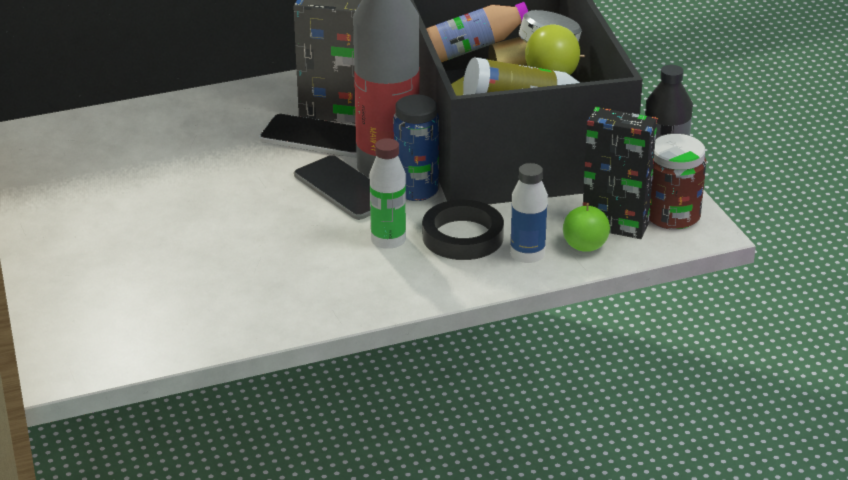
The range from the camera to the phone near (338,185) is 2.49 m.
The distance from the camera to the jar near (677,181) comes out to 2.37 m.
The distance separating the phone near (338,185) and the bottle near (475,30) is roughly 0.32 m.
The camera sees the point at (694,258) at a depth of 2.36 m.
